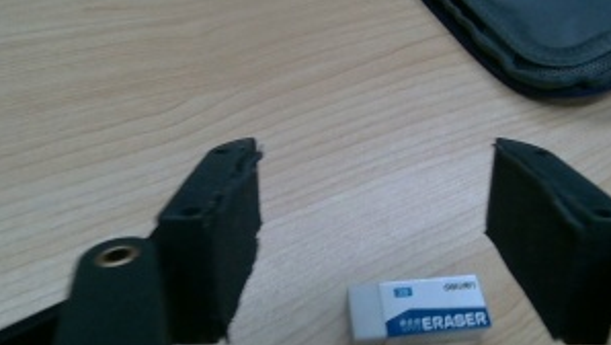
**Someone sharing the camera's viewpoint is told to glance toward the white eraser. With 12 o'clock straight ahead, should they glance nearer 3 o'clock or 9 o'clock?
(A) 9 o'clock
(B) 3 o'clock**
(B)

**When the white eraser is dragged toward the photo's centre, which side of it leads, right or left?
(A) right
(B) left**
(B)

